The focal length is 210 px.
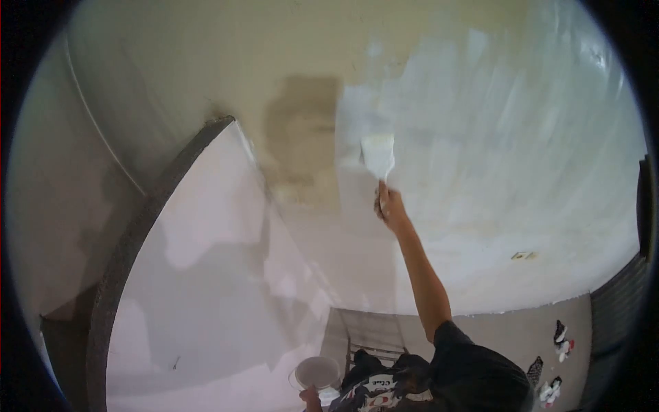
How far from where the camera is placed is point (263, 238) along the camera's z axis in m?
0.770

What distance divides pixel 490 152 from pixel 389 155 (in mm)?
301

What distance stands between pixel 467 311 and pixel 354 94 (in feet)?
7.523

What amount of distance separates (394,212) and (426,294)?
189 mm

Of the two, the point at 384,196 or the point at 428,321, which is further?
the point at 384,196

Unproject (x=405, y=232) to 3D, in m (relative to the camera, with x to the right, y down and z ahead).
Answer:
(0.160, 0.049, 0.428)

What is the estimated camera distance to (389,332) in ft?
6.056

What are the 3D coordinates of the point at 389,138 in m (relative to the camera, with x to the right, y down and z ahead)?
(0.148, -0.177, 0.491)

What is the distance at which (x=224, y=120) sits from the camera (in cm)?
52.5

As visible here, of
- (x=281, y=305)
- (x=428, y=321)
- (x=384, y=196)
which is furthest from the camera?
(x=281, y=305)

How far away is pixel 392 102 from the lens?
0.420 meters

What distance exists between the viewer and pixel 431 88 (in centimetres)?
37.0

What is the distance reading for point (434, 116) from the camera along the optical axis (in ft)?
1.382

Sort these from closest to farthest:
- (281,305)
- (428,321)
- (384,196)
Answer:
1. (428,321)
2. (384,196)
3. (281,305)

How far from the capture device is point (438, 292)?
371mm

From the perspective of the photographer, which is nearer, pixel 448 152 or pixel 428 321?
pixel 428 321

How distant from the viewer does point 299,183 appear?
0.706 meters

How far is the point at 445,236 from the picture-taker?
757mm

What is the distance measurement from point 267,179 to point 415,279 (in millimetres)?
566

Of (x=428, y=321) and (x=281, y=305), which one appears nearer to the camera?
(x=428, y=321)

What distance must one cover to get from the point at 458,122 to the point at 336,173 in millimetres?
391

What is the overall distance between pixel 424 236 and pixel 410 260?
0.403 meters

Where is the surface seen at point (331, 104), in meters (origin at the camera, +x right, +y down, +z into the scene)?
(0.003, -0.247, 0.453)
